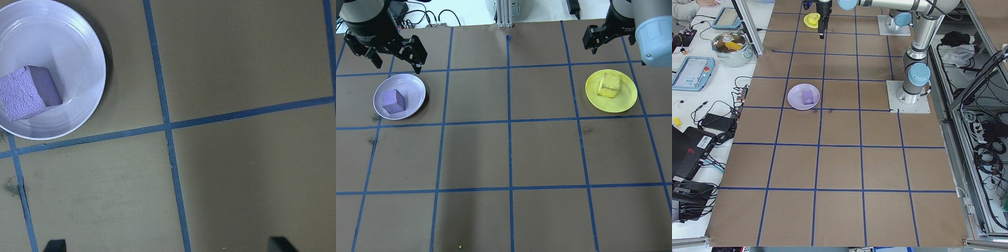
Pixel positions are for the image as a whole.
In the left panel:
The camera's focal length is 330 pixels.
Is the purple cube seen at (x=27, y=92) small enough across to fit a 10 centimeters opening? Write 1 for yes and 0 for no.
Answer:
1
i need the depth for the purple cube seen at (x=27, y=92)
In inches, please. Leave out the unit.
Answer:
16.7
